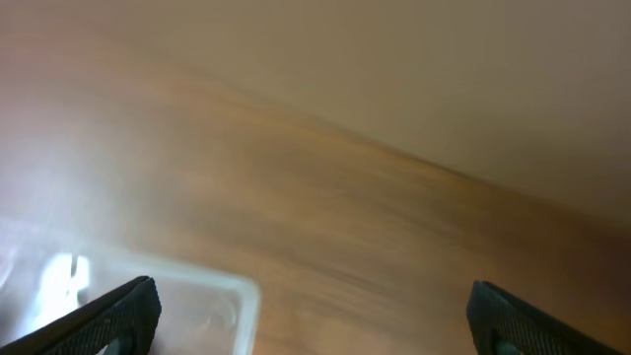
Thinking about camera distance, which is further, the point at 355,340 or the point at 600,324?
the point at 600,324

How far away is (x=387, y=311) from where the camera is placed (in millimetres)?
437

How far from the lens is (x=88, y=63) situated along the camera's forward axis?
0.492 m

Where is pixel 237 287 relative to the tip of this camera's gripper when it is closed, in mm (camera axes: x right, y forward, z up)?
(-97, 315, -108)

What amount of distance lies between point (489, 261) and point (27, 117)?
0.710 meters

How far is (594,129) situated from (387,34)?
27.3 cm

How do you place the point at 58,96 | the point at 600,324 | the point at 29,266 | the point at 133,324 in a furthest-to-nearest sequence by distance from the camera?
the point at 600,324 > the point at 58,96 > the point at 29,266 > the point at 133,324

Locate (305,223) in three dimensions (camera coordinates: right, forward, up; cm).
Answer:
(-1.1, 46.2, -6.8)

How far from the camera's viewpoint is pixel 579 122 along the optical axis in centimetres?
37.7

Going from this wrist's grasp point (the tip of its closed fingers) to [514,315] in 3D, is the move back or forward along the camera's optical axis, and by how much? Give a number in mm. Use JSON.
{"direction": "back", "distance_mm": 21}

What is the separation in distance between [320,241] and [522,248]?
1.109 feet

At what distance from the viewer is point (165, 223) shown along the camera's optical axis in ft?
1.387

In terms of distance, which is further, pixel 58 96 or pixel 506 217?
pixel 506 217

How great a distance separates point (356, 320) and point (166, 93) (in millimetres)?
439

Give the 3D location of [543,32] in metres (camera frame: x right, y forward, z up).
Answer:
(0.219, 0.300, 0.137)

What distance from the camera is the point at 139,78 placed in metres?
0.499

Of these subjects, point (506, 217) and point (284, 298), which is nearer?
point (284, 298)

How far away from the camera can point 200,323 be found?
38.6cm

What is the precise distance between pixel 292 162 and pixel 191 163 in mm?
148

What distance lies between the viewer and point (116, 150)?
1.468 ft

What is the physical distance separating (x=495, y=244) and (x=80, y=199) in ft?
2.004

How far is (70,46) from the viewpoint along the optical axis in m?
0.497

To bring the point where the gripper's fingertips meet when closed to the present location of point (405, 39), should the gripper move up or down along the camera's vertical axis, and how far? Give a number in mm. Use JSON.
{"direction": "up", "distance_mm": 188}

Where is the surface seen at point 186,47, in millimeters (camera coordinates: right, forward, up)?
(-197, 499, 202)

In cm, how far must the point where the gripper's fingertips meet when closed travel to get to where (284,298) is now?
34.7

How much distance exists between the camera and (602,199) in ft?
1.602

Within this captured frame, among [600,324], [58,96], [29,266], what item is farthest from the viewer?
[600,324]
